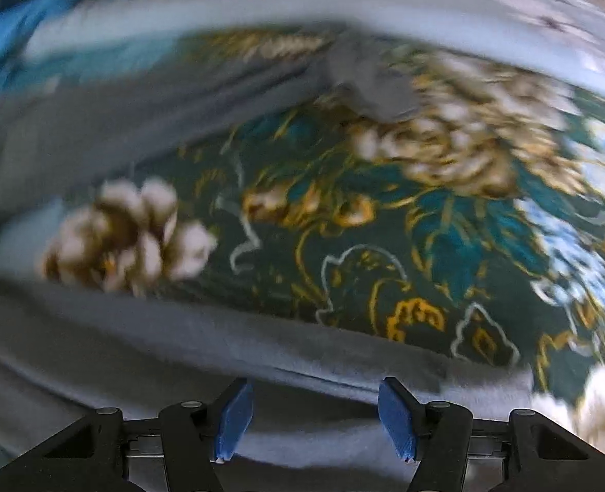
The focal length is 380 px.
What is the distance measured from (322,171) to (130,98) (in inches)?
10.47

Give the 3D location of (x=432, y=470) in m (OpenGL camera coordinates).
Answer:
(0.025, -0.042, -0.061)

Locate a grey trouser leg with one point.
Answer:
(229, 349)

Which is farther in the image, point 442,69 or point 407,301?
point 442,69

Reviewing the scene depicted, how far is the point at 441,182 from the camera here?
33.2 centimetres

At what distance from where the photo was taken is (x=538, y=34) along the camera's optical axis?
43.9cm

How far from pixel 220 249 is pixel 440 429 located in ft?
0.787

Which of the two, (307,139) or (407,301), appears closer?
(407,301)

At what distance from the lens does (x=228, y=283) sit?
278 millimetres

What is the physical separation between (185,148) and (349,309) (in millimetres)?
222

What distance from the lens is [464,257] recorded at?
290 millimetres

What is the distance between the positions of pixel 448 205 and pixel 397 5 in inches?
12.97

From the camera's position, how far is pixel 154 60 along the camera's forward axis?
0.462 meters

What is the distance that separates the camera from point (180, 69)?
442 millimetres

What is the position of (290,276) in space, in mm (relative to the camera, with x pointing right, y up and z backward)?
(-9, -22, -280)

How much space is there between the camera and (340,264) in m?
0.284

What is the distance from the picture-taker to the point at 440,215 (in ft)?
1.021

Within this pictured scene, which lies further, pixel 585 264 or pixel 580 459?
pixel 585 264
